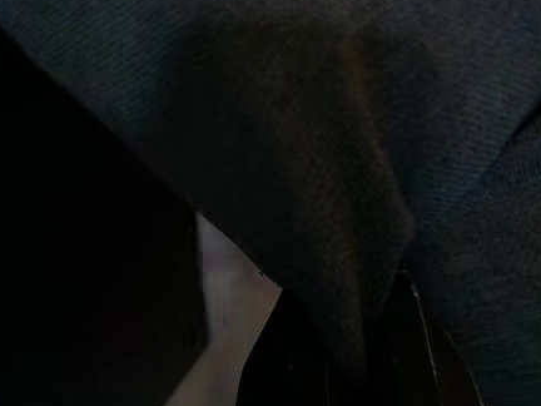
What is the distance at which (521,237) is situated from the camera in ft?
0.279

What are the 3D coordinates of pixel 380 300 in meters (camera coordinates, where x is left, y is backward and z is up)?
(-0.017, -0.077, -0.015)

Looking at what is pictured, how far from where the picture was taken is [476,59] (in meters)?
0.080

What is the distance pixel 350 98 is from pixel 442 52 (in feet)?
0.064

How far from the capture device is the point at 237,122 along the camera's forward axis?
0.234ft

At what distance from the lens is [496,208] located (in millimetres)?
88

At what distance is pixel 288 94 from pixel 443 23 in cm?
2.9

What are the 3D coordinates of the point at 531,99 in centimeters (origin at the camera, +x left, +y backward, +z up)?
(-4.4, -8.4, 1.8)

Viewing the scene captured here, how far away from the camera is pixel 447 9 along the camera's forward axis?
7.8cm

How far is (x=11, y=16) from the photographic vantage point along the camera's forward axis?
8.2 cm

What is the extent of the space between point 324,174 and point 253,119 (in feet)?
0.040

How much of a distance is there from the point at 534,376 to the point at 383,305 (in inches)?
1.21

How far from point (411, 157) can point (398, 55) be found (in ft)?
0.052

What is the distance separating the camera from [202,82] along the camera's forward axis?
73 mm

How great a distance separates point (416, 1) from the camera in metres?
0.077

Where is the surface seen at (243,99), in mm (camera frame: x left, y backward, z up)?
(4, -70, 14)

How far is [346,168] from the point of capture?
0.070 m
